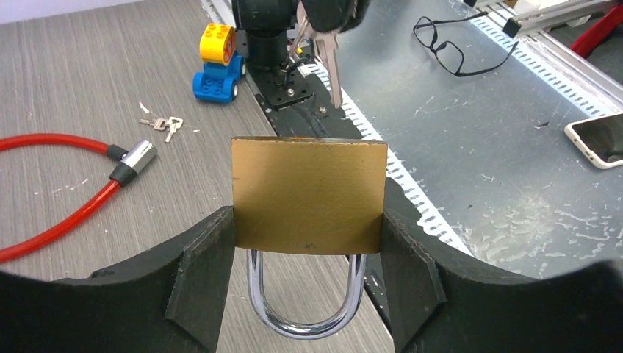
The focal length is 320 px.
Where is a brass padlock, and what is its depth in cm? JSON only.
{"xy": [310, 180], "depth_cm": 13.1}
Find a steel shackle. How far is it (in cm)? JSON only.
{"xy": [297, 331], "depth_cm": 15.5}
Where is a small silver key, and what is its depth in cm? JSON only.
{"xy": [174, 123], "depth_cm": 43.5}
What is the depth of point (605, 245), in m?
0.377
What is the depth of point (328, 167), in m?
0.130
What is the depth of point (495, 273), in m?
0.076
